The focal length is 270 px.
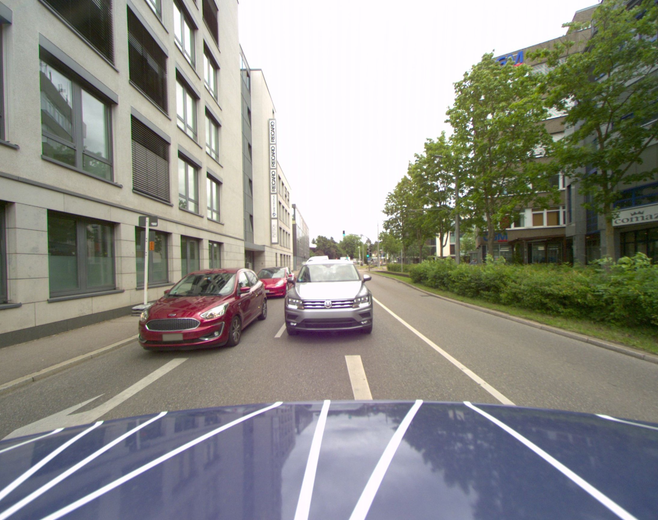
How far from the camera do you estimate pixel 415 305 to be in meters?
10.6

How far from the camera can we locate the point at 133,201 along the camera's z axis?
8.69m

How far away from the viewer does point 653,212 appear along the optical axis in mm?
12771

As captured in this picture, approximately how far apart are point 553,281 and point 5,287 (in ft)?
39.6

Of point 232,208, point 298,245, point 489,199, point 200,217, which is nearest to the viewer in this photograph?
point 200,217

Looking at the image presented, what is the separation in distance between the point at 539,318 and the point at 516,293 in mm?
1127

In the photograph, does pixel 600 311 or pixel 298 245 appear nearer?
pixel 600 311

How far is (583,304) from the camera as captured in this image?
5.90 meters

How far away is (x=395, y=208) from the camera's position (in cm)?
3933

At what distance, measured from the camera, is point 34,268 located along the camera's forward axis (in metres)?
5.64

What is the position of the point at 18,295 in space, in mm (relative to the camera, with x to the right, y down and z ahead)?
(-6141, 697, 5345)

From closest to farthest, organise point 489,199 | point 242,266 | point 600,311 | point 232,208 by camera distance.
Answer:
1. point 600,311
2. point 232,208
3. point 242,266
4. point 489,199

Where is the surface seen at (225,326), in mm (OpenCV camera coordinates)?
(-1866, 1201, 4907)

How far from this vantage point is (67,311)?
6330mm

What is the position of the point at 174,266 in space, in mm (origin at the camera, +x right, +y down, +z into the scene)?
(-6149, 258, 10844)

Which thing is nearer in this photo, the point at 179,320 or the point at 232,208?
the point at 179,320

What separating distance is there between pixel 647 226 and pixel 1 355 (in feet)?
88.8

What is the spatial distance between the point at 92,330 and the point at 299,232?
52.0 meters

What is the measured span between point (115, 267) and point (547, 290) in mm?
11811

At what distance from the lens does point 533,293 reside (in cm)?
711

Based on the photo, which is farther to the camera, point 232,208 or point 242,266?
point 242,266

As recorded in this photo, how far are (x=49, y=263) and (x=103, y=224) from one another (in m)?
1.63

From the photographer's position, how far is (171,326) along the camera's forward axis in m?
4.46
